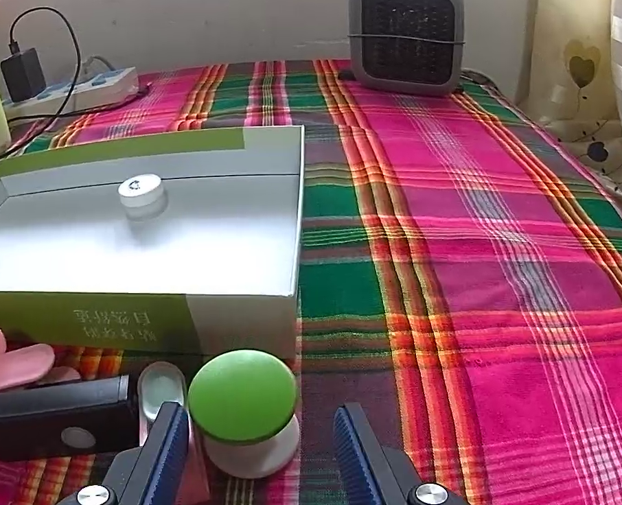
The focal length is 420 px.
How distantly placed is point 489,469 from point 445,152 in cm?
24.5

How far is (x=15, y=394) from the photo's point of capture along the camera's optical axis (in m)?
0.118

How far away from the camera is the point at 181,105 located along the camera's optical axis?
16.07 inches

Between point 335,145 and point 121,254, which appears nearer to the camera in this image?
point 121,254

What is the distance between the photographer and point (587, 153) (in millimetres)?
554

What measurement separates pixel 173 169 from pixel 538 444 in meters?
0.258

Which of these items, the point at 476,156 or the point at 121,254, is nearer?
the point at 121,254

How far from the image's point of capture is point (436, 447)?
0.440 feet

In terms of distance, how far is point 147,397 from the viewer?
0.410ft

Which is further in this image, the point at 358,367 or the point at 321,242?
the point at 321,242

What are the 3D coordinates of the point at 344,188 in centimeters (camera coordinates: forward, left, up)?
(26.5, -2.1, 4.1)

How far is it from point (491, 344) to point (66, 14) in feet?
2.356

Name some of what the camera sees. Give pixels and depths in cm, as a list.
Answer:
- counter (500, 274): 20.4 cm
- green-capped knob (242, 408): 11.5 cm
- small heater (404, 34): 38.2 cm
- black case (53, 416): 11.3 cm

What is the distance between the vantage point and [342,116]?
0.366m

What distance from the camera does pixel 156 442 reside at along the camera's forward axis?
8.8 cm

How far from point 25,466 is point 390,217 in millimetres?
219

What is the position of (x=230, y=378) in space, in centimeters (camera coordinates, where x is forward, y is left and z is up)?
(12.3, 2.4, -3.8)

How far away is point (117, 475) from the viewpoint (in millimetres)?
75
